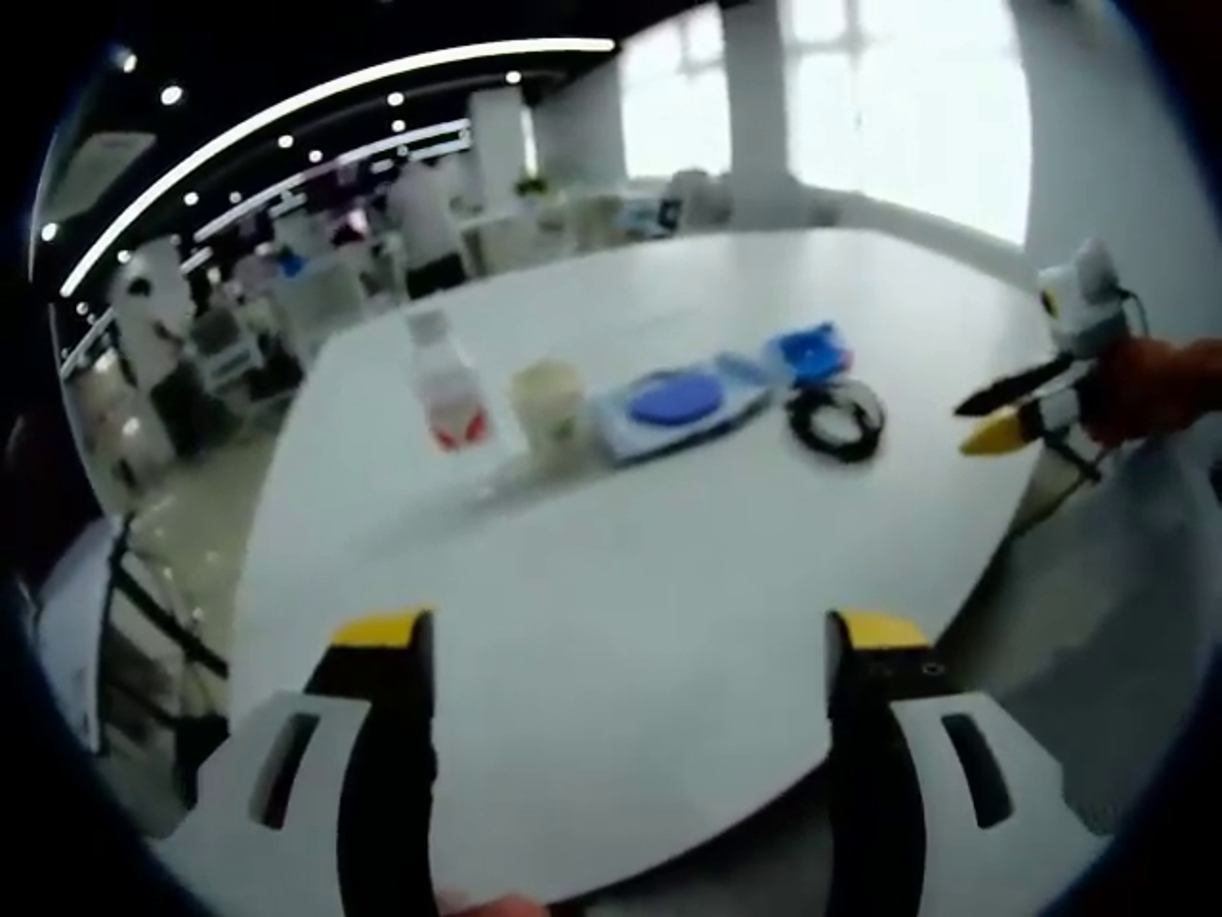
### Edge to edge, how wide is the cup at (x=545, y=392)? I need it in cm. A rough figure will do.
6 cm.

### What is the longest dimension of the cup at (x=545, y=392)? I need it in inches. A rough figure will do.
4 in.

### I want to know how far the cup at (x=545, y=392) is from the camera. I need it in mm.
336 mm.

